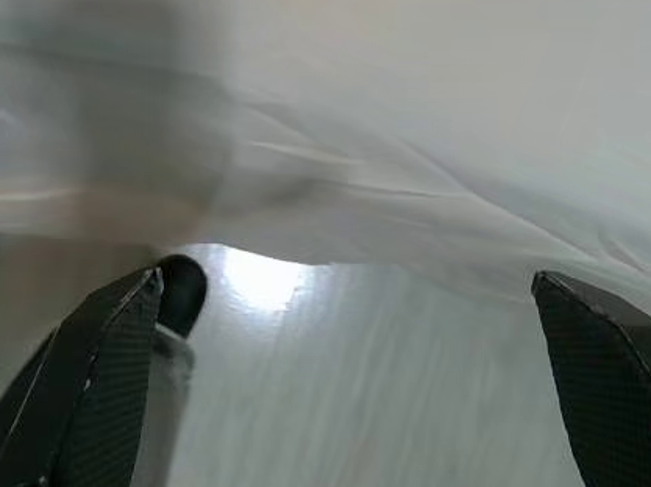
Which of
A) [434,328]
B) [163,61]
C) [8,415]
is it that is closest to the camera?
[8,415]

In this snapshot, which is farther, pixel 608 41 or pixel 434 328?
pixel 434 328

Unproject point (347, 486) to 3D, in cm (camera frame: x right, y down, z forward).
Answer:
(2.4, 27.8, 74.6)

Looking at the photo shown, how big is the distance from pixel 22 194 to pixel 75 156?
63 mm

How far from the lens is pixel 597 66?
0.247m

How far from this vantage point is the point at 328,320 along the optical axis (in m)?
0.721

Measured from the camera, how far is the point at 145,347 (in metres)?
0.102

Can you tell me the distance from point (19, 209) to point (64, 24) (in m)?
0.151

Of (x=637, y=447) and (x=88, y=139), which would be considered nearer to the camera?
(x=637, y=447)

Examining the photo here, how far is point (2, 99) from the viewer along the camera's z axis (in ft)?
0.772

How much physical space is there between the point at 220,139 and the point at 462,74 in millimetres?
93

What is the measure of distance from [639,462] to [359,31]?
174 mm

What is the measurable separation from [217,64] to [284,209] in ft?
0.272

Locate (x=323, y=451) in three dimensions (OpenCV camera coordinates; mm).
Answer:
(-3, 236, 736)

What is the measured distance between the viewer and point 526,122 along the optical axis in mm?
244

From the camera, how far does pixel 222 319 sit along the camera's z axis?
0.698 m

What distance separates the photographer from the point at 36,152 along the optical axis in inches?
10.49

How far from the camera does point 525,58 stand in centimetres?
23.8

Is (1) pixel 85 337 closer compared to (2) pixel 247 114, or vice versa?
(1) pixel 85 337

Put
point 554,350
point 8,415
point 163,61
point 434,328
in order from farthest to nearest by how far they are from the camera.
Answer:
point 434,328, point 163,61, point 554,350, point 8,415

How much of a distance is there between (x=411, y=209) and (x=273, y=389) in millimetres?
496

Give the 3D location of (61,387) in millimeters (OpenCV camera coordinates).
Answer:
(-31, 17, 75)

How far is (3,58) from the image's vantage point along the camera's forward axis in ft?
0.703
